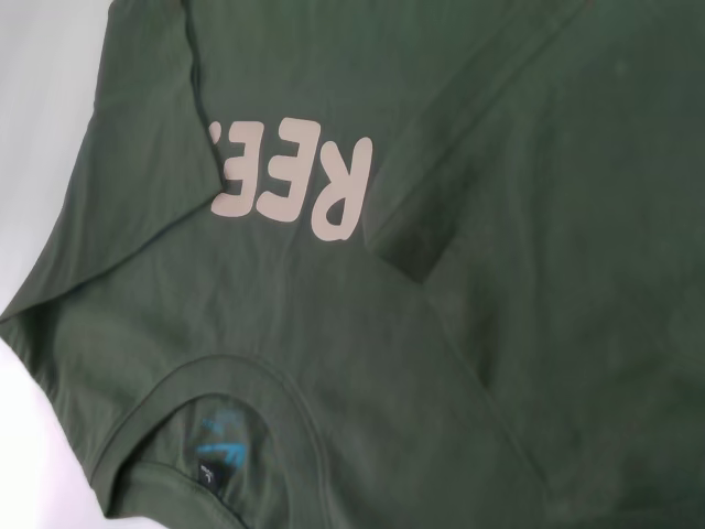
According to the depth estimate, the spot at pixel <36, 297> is 489 millimeters from the camera.
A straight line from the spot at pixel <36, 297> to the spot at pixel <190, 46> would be 212 millimeters long.
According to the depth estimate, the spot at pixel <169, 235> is 411 millimeters from the camera.
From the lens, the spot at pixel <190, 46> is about 447 millimeters away.
